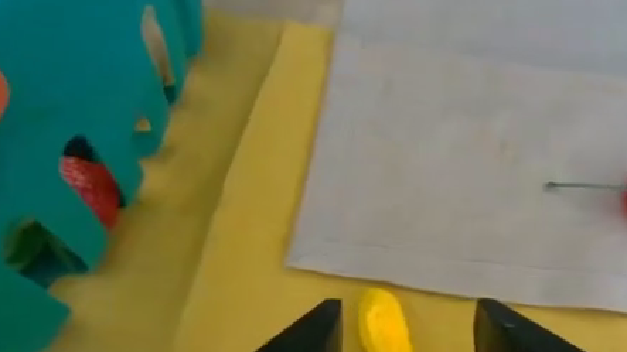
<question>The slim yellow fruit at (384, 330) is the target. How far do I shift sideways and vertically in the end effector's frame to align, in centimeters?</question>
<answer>Move 0.3 cm to the left and 2.3 cm down.</answer>
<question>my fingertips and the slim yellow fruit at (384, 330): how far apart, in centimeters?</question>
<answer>It measures 4.2 cm.</answer>
